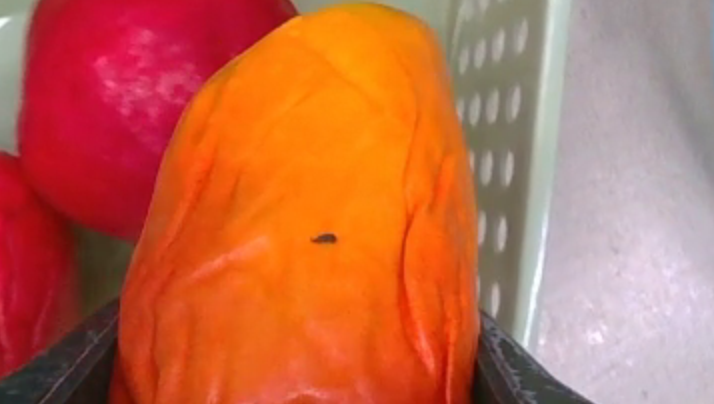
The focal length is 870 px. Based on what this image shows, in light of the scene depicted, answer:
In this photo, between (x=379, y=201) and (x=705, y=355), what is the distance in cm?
19.9

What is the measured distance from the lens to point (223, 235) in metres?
0.110

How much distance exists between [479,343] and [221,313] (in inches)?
1.43

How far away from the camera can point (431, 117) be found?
0.127m

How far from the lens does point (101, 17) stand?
7.07 inches

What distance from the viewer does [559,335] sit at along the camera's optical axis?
26.9cm

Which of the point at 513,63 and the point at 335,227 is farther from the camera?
the point at 513,63

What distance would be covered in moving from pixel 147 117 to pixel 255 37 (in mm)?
31

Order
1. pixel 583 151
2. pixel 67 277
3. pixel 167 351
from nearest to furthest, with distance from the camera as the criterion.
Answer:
1. pixel 167 351
2. pixel 67 277
3. pixel 583 151

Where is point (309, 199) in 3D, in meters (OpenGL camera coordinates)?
(-0.006, 0.000, -0.112)

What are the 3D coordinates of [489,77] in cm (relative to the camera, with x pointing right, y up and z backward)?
(3.3, 3.1, -21.4)

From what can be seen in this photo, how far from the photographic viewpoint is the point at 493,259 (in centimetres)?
20.0

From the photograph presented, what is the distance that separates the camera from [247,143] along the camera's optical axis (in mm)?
119

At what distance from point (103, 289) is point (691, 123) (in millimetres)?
186

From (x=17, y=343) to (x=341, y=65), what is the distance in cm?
11.4

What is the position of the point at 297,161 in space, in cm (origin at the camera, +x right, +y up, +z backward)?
(-0.8, 0.6, -11.5)

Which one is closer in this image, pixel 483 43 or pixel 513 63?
pixel 513 63

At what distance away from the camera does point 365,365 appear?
102 mm

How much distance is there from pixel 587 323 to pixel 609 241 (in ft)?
0.087

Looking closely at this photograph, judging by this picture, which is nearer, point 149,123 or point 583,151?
point 149,123

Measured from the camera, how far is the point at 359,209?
0.112m

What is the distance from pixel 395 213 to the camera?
114 mm

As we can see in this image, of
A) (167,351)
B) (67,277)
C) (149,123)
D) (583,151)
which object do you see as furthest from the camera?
(583,151)
